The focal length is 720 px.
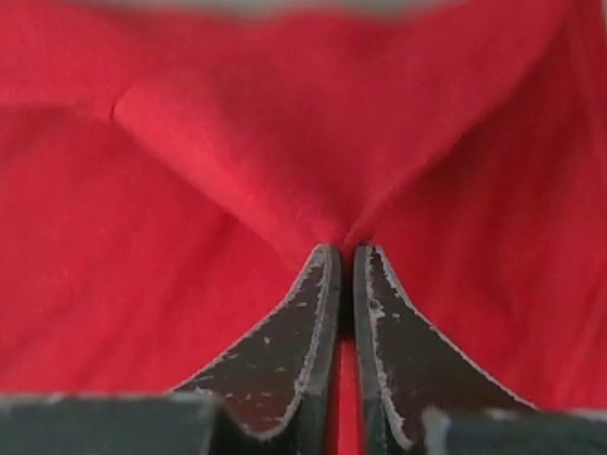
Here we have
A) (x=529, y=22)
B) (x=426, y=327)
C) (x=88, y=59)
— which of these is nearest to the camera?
(x=426, y=327)

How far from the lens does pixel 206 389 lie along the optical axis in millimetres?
81

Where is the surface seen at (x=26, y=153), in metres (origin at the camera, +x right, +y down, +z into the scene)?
(-0.155, -0.042, 0.415)

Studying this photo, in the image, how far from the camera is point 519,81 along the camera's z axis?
289 millimetres

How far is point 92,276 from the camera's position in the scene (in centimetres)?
40.5

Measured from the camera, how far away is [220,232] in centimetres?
37.2

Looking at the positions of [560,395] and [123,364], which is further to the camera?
[123,364]

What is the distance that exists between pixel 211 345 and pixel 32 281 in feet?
0.398

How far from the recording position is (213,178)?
315 mm

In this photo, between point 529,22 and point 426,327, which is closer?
point 426,327

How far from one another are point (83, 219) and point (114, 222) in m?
0.020

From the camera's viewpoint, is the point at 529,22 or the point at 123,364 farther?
the point at 123,364

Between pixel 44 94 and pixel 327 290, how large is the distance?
1.068 feet

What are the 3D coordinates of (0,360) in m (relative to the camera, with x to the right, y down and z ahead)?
(-0.173, 0.075, 0.438)

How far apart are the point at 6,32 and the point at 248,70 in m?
0.157

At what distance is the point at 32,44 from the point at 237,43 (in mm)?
124

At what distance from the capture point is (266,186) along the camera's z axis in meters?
0.299

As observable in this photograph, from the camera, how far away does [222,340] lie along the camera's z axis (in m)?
0.370

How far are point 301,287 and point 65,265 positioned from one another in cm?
32.2

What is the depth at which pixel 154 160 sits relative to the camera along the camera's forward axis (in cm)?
38.4

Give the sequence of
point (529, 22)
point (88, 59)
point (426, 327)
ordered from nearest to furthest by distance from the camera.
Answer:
point (426, 327)
point (529, 22)
point (88, 59)

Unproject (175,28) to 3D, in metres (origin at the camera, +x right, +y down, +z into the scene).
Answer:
(-0.065, -0.101, 0.362)

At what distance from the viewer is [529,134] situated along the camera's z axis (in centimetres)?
29.4
